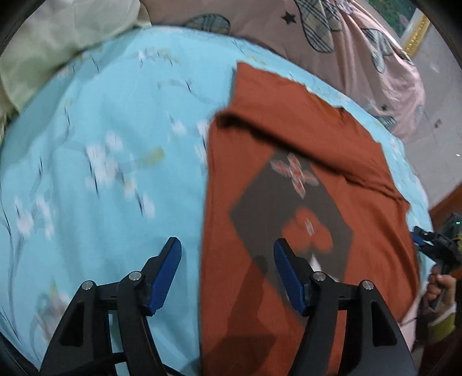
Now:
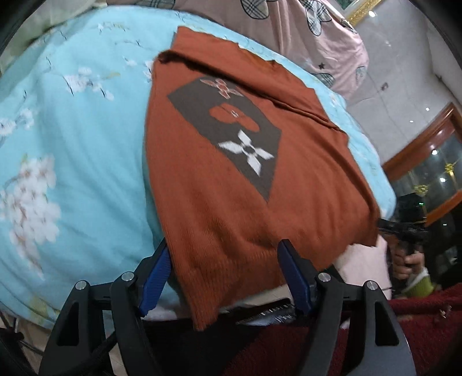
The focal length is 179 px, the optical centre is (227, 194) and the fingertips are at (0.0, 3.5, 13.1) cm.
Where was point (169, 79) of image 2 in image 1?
[232, 171]
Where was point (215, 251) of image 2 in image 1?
out of view
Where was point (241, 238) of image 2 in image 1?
out of view
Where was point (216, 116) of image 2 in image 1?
[289, 242]
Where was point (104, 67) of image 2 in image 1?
[141, 141]
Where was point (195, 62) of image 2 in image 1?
[263, 131]
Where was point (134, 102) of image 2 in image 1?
[184, 220]
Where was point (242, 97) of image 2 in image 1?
[318, 187]
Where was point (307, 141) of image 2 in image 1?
[374, 235]
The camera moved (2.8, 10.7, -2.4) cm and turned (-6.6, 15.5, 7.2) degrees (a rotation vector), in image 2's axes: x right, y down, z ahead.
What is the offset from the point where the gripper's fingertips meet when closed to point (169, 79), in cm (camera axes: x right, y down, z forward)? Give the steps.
In image 1: (232, 171)
Lens distortion: too large to triangulate
Depth ≈ 18.7 cm
Right of the camera ≈ -7.4 cm
Down from the camera ≈ -14.7 cm
From the fingertips = (right, down, depth) − fingertips = (-7.4, -14.7, 18.7) − (0.0, 3.5, 13.1) = (-7.4, -18.2, 5.6) cm
Would the fingertips close on that exact spot? no
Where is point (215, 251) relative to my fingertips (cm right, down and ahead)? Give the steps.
In image 1: out of view, so can't triangulate
Depth ≈ 11.3 cm
Right of the camera = (x − centre x) × depth ÷ focal length = (215 − 227) × 11.3 ÷ 179 = -0.8 cm
Down from the camera = (y − centre y) × depth ÷ focal length = (251 − 194) × 11.3 ÷ 179 = 3.6 cm
From the fingertips = (right, down, depth) − fingertips = (-0.8, 3.6, 11.3) − (0.0, 3.5, 13.1) = (-0.8, 0.1, -1.8) cm
Would the fingertips close on that exact spot? yes
